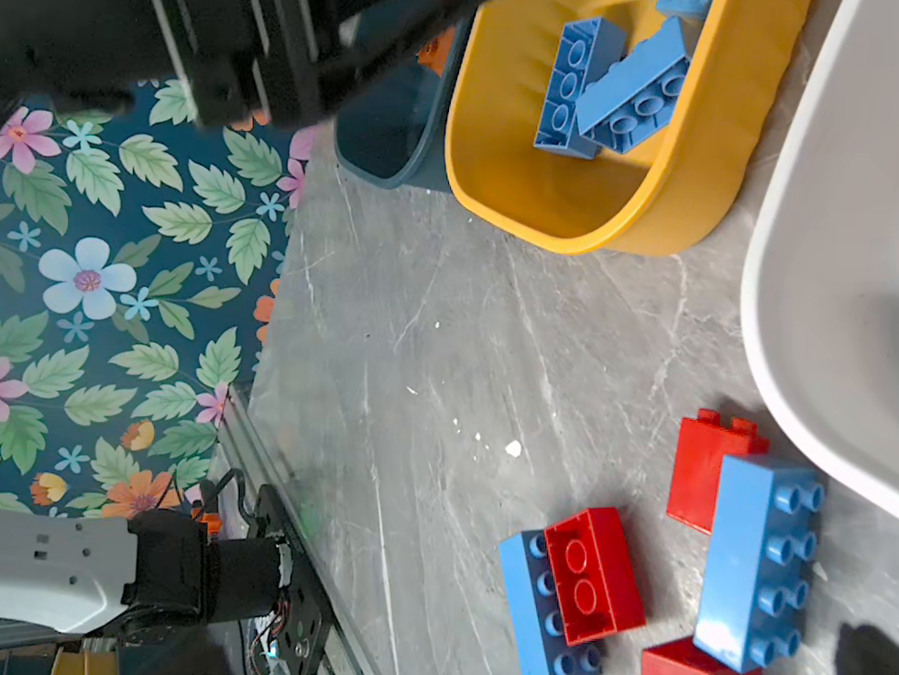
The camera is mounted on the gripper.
Q: Considering the gripper fingers open to 5 cm, is the light blue lego seen at column 770, row 493 too wide to fit between them? Return a boolean.
A: False
Q: Should the yellow tub seen at column 647, row 199 go down or up in the frame in order to reach the light blue lego seen at column 770, row 493?
A: Down
Q: Right or left? Which way must the light blue lego seen at column 770, row 493 be moved for it to appear horizontally centred in the photo?
A: Left
